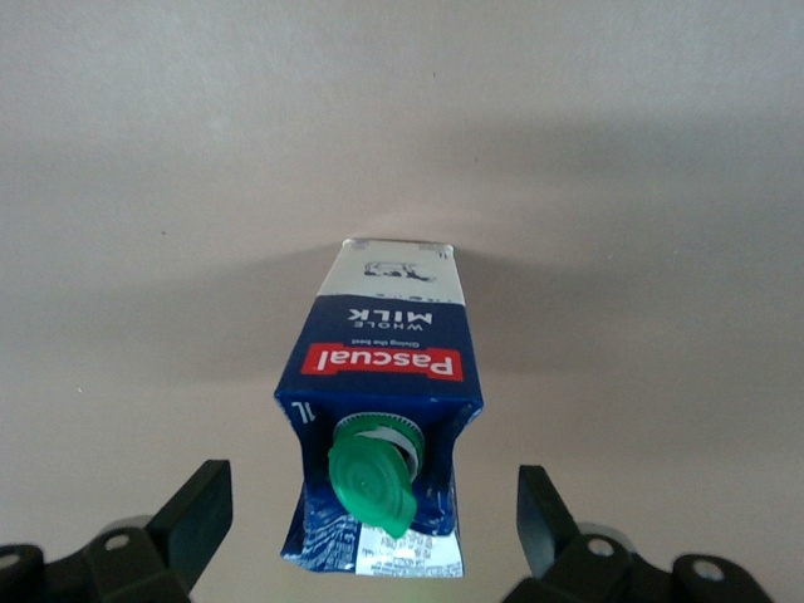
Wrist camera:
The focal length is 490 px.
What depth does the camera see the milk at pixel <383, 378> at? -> about 17.1 cm
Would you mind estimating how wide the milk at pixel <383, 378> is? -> about 6.8 cm
